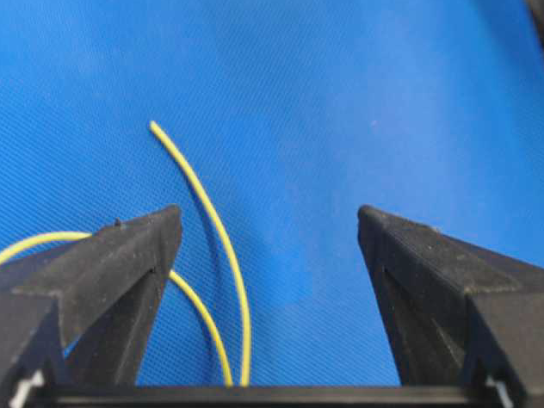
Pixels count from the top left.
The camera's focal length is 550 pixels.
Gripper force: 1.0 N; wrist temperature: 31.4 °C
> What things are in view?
A yellow cord-like strand, a blue surface and two dark gripper fingers are in view.
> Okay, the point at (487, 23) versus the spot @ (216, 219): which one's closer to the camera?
The spot @ (216, 219) sits closer.
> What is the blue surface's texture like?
It looks finely textured, with a faint weave-like grain.
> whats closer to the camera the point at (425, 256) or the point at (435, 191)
Pretty sure it's the point at (425, 256).
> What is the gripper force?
1.0 N
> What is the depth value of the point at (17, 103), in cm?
19.0 cm from the camera.
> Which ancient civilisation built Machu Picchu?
Machu Picchu was built by the Inca.
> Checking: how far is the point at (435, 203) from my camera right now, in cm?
The point at (435, 203) sits about 22.7 cm away.
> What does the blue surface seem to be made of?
Fabric or a similar soft material
